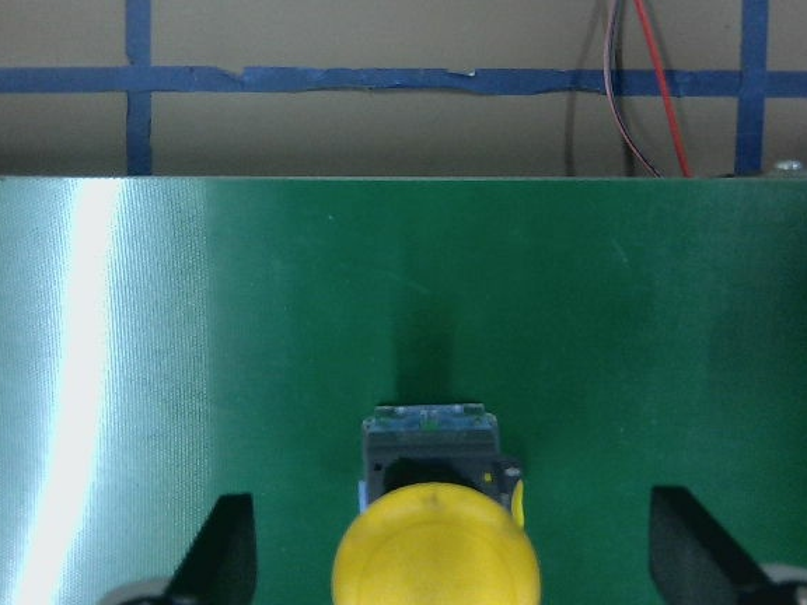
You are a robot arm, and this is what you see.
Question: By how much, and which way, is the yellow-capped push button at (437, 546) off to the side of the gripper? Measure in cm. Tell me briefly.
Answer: 0.4cm to the left, approximately.

